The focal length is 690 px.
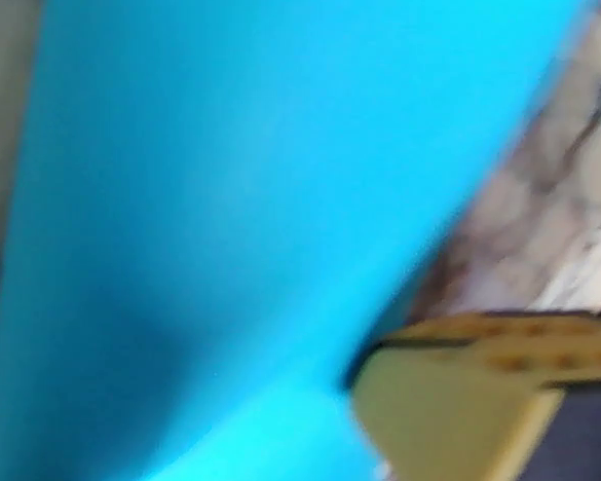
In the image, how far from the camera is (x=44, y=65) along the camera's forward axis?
67 mm

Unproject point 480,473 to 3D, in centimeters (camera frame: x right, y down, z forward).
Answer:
(3.4, 4.1, 11.5)

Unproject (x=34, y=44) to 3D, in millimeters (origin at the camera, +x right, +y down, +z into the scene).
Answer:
(-28, -21, 68)

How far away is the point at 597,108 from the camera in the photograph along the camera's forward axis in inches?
8.06

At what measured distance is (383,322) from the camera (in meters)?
0.14

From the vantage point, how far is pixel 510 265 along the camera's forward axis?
184mm

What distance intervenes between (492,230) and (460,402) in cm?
5.9

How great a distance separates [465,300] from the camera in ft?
0.55

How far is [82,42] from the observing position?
66mm

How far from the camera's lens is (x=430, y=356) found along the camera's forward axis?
12.8 cm

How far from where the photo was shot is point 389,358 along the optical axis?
132 millimetres

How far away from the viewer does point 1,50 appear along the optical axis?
0.07 metres

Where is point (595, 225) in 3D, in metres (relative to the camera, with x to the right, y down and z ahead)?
(0.112, -0.004, 0.239)

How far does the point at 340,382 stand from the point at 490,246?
5.8cm
